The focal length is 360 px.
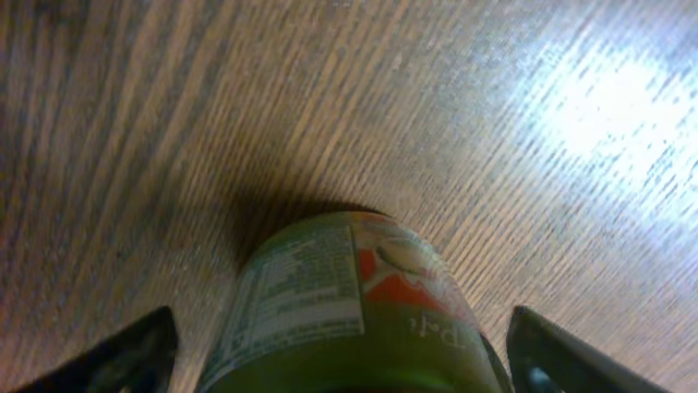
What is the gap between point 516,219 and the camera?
0.353 ft

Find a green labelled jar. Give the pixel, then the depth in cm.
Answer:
(344, 300), 6.6 cm

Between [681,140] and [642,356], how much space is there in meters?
0.09

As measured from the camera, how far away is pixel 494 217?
0.11 m

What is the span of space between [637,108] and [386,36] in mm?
72

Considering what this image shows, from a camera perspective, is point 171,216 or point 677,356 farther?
point 677,356

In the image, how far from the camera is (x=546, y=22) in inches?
3.37

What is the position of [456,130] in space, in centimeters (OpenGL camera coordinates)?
(3.0, 1.8, -9.5)

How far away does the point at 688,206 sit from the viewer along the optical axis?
109 mm

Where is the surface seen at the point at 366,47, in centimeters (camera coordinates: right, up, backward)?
(0.5, 3.6, -8.6)

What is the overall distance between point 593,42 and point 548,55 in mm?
12

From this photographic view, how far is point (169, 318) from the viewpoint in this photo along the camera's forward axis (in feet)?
0.28

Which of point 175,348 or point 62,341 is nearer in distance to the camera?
point 175,348

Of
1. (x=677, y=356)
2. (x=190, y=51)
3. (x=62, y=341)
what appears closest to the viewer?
(x=190, y=51)

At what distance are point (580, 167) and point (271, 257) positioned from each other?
3.57 inches

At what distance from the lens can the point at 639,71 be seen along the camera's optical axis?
9.2cm

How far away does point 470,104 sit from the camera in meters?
0.09

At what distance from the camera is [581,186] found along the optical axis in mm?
104
